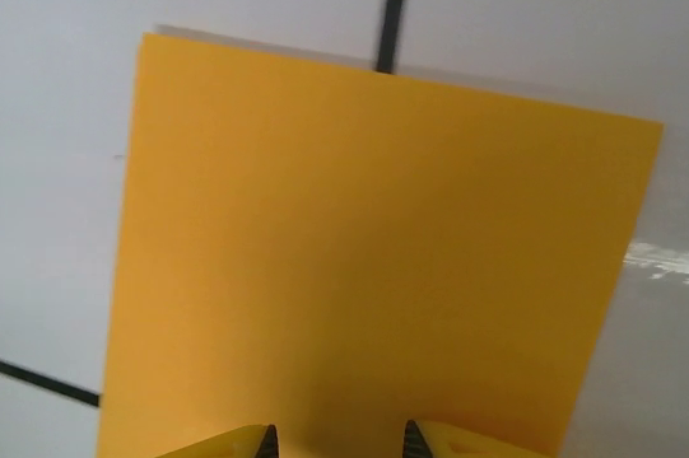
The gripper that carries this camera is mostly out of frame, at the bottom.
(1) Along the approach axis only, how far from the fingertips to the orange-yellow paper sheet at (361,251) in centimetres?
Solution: 1.6 cm
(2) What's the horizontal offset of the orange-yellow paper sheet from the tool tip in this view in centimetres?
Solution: 0.3 cm to the right
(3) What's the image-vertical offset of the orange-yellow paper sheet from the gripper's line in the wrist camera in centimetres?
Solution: 3.3 cm up
